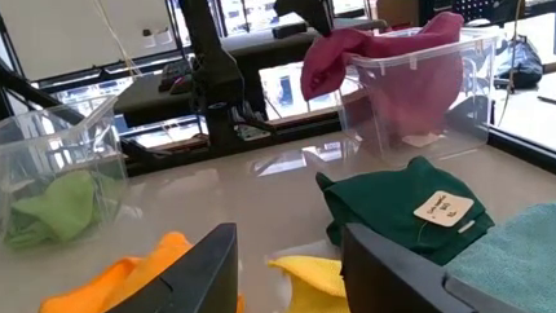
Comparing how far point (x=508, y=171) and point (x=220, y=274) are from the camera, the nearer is point (x=220, y=274).
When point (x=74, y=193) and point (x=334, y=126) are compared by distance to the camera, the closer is point (x=74, y=193).
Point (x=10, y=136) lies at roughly 60.9 cm from the camera.
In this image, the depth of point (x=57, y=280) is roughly 45.4 cm.
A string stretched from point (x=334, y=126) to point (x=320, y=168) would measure 17.3 cm.
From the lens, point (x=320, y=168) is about 62.7 cm away.
